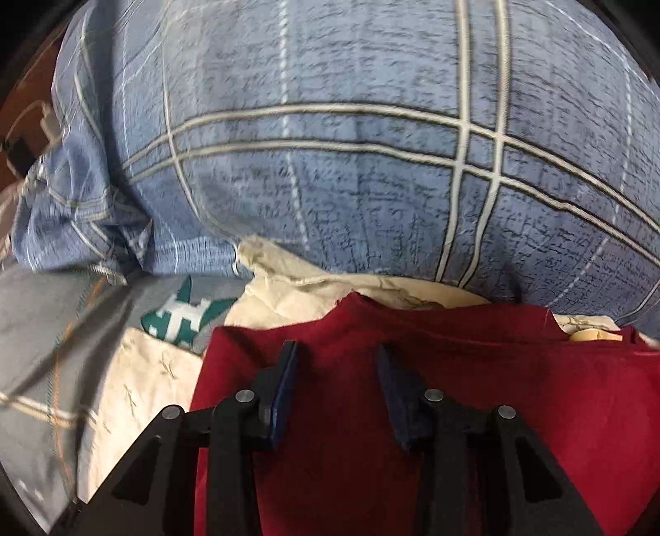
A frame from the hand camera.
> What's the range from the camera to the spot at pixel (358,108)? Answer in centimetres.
7.6 cm
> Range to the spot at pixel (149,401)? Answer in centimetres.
12.2 cm
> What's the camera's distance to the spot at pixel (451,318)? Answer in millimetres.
113 mm
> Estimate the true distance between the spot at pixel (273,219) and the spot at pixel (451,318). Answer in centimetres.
10.0 cm
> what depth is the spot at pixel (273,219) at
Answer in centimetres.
12.0 cm
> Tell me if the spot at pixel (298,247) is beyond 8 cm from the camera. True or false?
True
